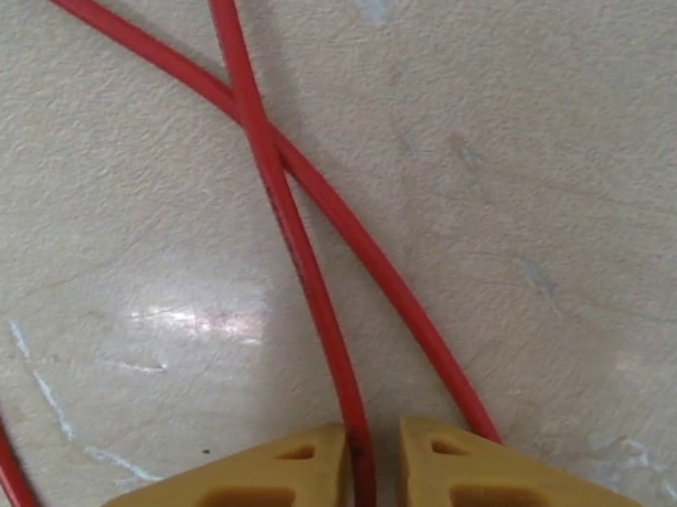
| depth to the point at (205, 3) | 0.080 m |
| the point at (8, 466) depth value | 0.107 m |
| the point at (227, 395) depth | 0.097 m |
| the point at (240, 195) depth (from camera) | 0.087 m |
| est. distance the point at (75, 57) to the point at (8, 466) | 0.070 m |
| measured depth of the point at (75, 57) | 0.085 m |
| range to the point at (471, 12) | 0.075 m |
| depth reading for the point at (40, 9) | 0.084 m |
